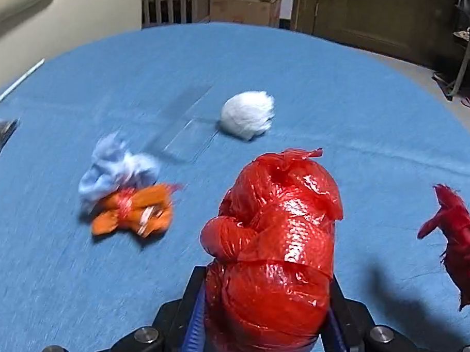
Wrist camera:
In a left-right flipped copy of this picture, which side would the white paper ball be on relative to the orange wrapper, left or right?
left
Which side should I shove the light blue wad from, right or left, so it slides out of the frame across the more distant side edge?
left
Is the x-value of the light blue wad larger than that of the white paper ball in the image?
no
